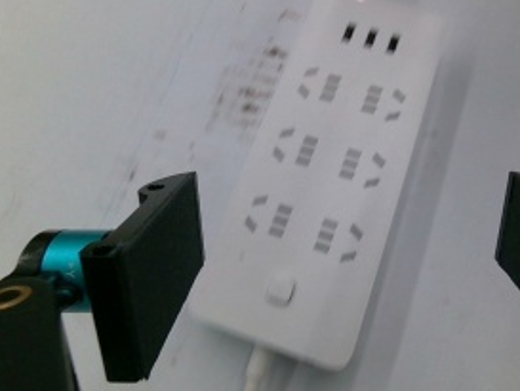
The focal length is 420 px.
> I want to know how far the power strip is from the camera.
226 mm
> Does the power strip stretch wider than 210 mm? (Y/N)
N
